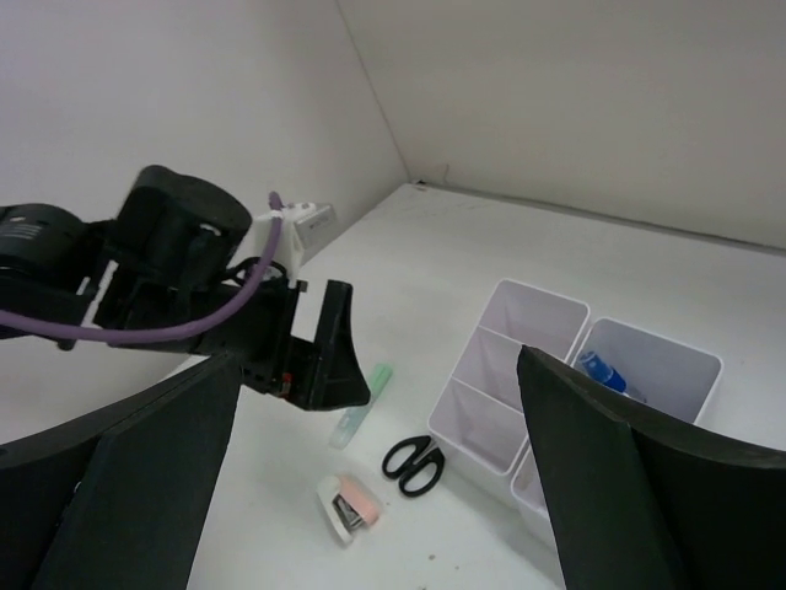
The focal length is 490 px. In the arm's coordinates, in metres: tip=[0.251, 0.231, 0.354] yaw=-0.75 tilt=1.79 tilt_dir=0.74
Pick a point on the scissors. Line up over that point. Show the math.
Scissors: pixel (426, 455)
Going straight down, the gripper lands: below the picture
Gap right in the picture ≈ -0.070 m
Gap up in the picture ≈ 0.195 m
Picture right, in the arm's axes = (cos(yaw), sin(yaw)) = (cos(-0.75), sin(-0.75)) = (0.732, -0.682)
Picture up, in the arm's axes = (-sin(yaw), cos(yaw)) = (0.682, 0.732)
Move = gap right · picture right + gap up · picture up = -0.070 · (0.732, -0.682) + 0.195 · (0.682, 0.732) = (0.082, 0.190) m
Goal = tip + move = (0.251, 0.231) + (0.082, 0.190) = (0.333, 0.421) m
Length of the move = √(0.082² + 0.190²) = 0.207 m
Lined up before moving (within 0.02 m)? 0.207 ≥ 0.02, so no
